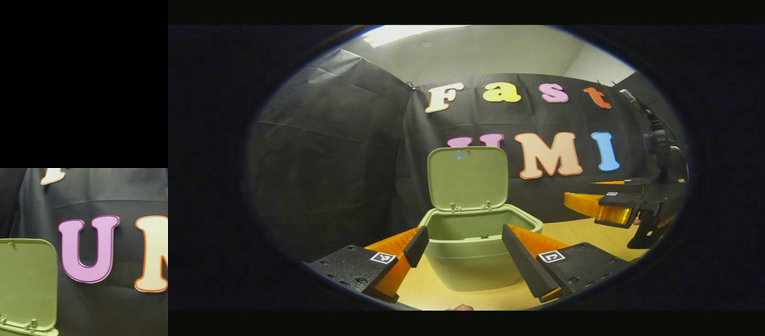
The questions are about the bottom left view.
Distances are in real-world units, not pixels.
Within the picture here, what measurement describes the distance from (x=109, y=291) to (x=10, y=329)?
0.465m

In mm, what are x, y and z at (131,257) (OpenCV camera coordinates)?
(176, 17, 645)

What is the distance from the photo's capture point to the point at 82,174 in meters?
0.830

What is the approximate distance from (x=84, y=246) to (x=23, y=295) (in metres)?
0.492

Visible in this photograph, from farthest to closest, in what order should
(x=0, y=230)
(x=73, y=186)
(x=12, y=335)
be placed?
(x=0, y=230)
(x=73, y=186)
(x=12, y=335)

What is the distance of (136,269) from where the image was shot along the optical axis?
0.631 meters

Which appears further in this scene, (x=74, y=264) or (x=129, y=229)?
(x=74, y=264)

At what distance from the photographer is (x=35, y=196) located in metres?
0.936

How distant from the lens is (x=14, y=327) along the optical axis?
27.5 cm

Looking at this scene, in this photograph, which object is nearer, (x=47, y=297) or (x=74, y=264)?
(x=47, y=297)

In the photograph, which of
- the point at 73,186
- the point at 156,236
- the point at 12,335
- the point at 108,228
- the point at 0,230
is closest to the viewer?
the point at 12,335

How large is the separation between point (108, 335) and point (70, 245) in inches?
18.19

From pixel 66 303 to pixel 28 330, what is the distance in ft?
1.679

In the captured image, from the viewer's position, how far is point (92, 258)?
0.730 meters

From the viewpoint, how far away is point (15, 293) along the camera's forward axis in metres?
0.292

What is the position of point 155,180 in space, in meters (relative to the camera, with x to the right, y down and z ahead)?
(0.289, -0.342, 0.646)

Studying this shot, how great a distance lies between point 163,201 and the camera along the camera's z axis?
0.610 metres

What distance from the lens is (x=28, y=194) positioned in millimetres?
973

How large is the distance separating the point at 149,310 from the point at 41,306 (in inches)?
17.43

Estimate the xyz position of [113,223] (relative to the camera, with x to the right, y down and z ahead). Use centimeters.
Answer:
(11.8, -13.2, 70.0)

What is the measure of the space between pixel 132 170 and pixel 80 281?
0.605 metres

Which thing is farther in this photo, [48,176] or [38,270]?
[48,176]

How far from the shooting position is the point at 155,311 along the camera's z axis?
567 millimetres
